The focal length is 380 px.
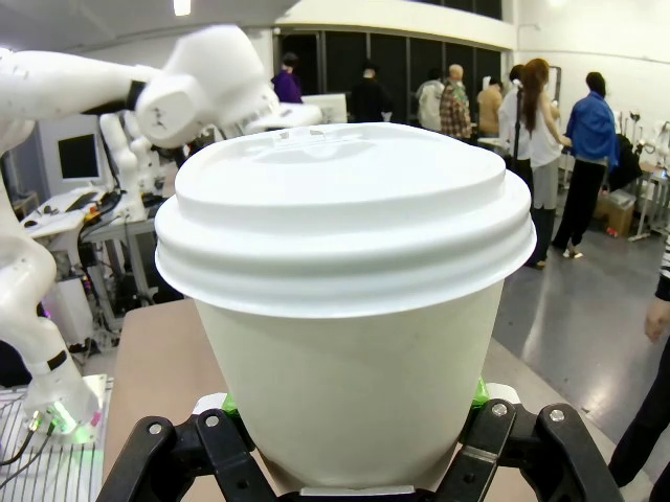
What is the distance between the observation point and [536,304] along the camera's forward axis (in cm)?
242.6

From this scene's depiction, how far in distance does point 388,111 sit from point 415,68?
9.538 ft

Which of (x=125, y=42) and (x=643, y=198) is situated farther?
(x=125, y=42)

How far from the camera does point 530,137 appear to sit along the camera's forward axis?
2548mm

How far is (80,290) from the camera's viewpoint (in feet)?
6.43

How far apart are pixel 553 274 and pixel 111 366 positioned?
329.8 centimetres

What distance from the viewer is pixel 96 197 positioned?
2.33 metres

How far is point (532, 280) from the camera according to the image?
2.74 m

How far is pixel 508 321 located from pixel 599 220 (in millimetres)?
2792

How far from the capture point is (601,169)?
2.59 meters

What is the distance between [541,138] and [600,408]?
1.96 m

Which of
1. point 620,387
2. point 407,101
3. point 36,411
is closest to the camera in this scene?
point 36,411

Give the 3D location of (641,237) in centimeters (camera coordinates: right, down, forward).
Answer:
(361.8, -24.8, 345.6)

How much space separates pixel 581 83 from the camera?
184.13 inches

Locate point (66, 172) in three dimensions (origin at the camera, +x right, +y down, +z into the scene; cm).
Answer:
(-218.3, -70.6, 249.1)

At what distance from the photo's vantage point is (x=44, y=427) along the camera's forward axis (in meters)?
0.60

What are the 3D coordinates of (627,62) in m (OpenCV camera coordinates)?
(4.066, -2.739, 3.613)

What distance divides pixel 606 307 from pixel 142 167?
361.3cm

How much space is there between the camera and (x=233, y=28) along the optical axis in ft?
1.29

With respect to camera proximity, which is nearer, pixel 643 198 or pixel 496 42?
pixel 643 198

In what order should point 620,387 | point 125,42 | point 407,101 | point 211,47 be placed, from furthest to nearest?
point 407,101 > point 125,42 > point 620,387 > point 211,47

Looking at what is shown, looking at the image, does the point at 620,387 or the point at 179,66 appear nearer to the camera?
the point at 179,66

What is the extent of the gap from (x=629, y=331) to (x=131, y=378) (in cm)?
278.9
